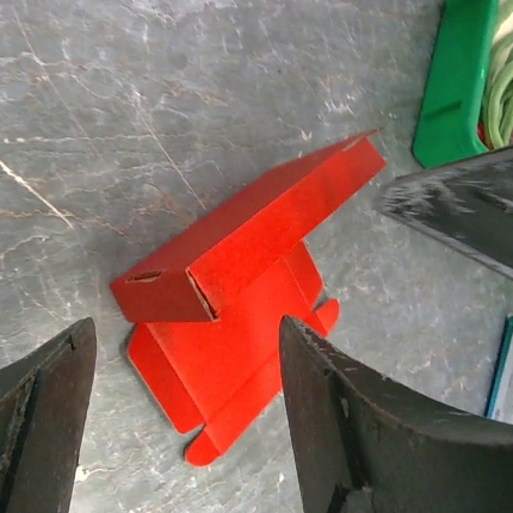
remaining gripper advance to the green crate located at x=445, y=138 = 26.9 centimetres
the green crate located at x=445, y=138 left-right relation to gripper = right
